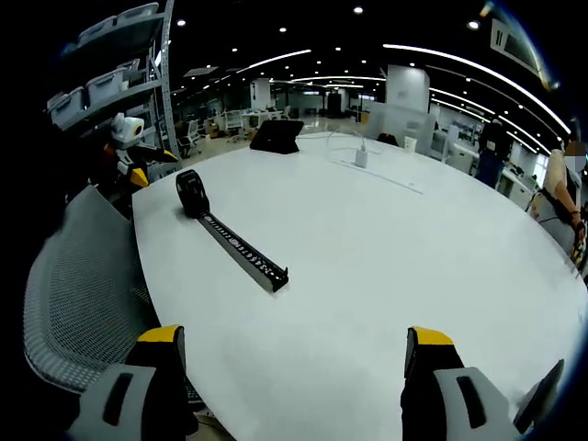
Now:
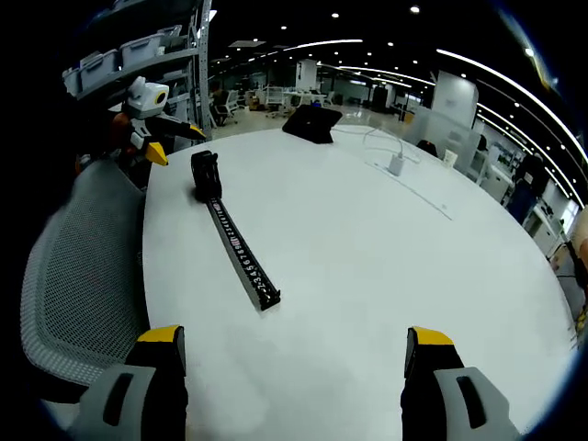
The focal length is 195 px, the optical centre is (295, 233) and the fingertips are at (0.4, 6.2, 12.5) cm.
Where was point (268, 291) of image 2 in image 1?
[276, 273]
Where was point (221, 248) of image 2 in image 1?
[221, 251]
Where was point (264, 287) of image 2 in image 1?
[271, 271]
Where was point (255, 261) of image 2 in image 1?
[257, 252]
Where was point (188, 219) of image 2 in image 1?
[182, 235]
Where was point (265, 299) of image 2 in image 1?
[275, 280]
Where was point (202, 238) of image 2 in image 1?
[199, 247]
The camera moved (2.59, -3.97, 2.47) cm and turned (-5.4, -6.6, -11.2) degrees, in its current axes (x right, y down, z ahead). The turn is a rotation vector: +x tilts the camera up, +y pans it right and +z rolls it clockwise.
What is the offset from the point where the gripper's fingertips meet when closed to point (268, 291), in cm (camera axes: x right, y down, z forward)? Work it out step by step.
Match in image 1: (276, 273)
Lens distortion: small
With the camera's turn undone = (276, 273) rotated by (5.4, 6.6, 11.2) degrees = (293, 252)
Parallax in y = 252 - 291 = -39 px
Pixels from centre = 252 - 233 = 19 px
Depth = (focal length * move down - pixels from centre * move ahead) / parallax = (195 * (-3.97) - 19 * 2.47) / (-39) = (-774.15 - 46.93) / (-39) = -821.08 / (-39) = 21.1 cm
Right of the camera ≈ -3.0 cm
Down from the camera ≈ 6.5 cm
From the fingertips = (right, down, depth) - fingertips = (-3.0, 6.5, 21.1) - (0.4, 6.2, 12.5) = (-3.4, 0.3, 8.6) cm
If I closed now, would that point be between the fingertips? no
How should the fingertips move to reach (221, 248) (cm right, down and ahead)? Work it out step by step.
Match in image 1: (221, 251)
Lens distortion: small
With the camera's turn undone = (221, 251) rotated by (5.4, 6.6, 11.2) degrees = (245, 220)
Parallax in y = 220 - 248 = -28 px
Pixels from centre = 220 - 233 = -13 px
Depth = (focal length * move down - pixels from centre * move ahead) / parallax = (195 * (-3.97) - (-13) * 2.47) / (-28) = (-774.15 - (-32.11)) / (-28) = -742.04 / (-28) = 26.5 cm
Right of the camera ≈ -10.5 cm
Down from the camera ≈ 2.1 cm
From the fingertips = (right, down, depth) - fingertips = (-10.5, 2.1, 26.5) - (0.4, 6.2, 12.5) = (-10.9, -4.1, 14.0) cm
If I closed now, would that point be between the fingertips? no
